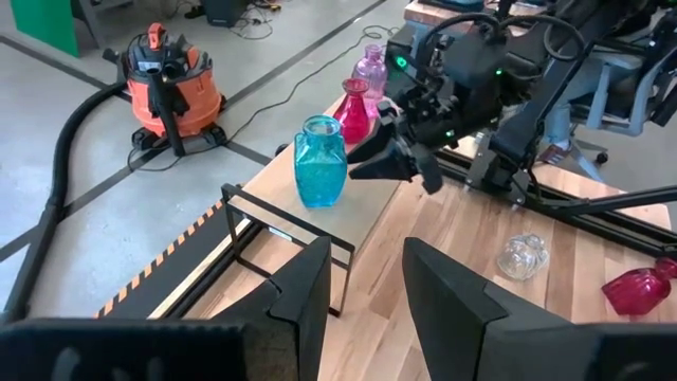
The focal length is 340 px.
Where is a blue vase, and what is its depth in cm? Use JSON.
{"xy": [321, 162], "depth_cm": 41.9}
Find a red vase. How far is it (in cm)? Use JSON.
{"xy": [351, 112], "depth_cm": 57.5}
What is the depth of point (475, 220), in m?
0.701
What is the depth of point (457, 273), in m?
0.080
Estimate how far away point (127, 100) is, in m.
2.327
